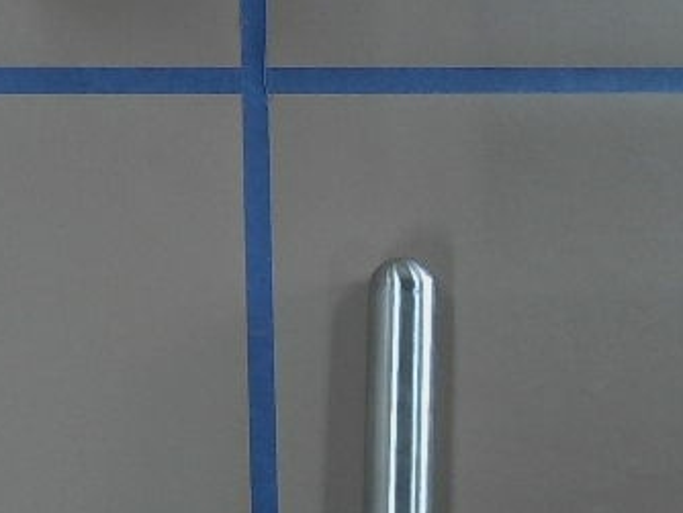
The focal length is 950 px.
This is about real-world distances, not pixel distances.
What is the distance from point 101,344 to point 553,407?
0.558 ft

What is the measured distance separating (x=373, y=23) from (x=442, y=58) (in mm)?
29

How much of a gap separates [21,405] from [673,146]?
0.263 metres

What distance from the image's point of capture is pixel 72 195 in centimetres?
33.6

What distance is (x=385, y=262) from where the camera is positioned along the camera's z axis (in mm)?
354

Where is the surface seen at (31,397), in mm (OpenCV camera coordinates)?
(-110, 50, 330)

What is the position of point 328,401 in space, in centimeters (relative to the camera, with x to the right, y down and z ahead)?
(-0.5, 5.3, 35.0)

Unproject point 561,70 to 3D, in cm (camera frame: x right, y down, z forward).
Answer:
(8.3, -7.0, 37.0)

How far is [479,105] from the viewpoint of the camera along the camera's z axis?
0.364 meters

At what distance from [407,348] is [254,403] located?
0.059 m

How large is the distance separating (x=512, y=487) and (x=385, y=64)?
16.5 centimetres

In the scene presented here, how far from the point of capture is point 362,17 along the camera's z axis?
1.171 feet

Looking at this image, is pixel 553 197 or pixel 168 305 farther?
pixel 553 197

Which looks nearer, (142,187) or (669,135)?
(142,187)

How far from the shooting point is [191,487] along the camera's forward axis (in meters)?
0.339

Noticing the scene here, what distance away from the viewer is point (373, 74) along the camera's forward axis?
0.357m

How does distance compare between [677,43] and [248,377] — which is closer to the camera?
[248,377]

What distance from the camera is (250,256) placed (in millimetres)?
346

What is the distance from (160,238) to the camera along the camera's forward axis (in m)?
0.341

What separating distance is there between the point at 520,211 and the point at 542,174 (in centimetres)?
1.7

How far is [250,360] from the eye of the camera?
0.345 meters
